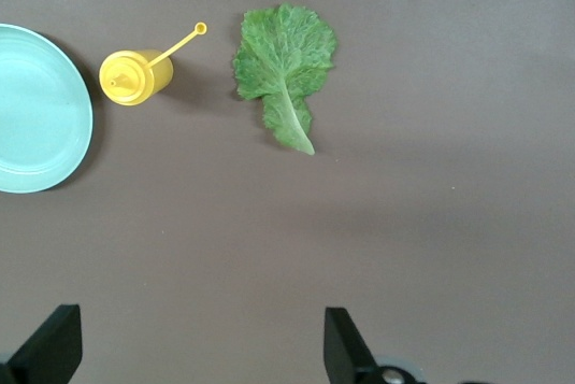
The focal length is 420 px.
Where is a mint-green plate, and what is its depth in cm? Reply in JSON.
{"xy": [8, 109], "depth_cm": 49.8}
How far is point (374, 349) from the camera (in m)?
0.58
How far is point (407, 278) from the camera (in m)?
0.56
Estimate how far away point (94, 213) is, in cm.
54.0
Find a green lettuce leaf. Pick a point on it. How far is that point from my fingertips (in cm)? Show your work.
Where the fingertips would meet: at (206, 316), depth ≈ 16.4 cm
Green lettuce leaf: at (282, 61), depth ≈ 46.9 cm
Forward = object depth - fingertip depth = 46.9 - 16.4 = 30.5 cm
Right of the fingertips ≈ 6.5 cm
Down from the fingertips ≈ -17.6 cm
Straight-line distance = √(forward² + right² + down²) = √(30.5² + 6.5² + (-17.6)²) = 35.8 cm
